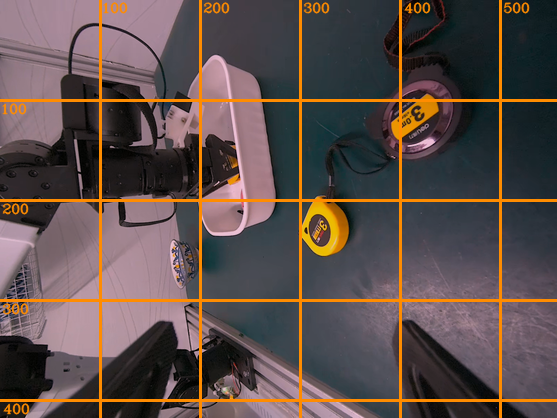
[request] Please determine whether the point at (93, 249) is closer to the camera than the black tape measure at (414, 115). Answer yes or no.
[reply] no
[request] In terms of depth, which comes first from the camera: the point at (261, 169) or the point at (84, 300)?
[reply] the point at (261, 169)
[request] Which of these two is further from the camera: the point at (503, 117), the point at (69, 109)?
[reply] the point at (69, 109)
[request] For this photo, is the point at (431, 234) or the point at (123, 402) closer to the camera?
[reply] the point at (123, 402)
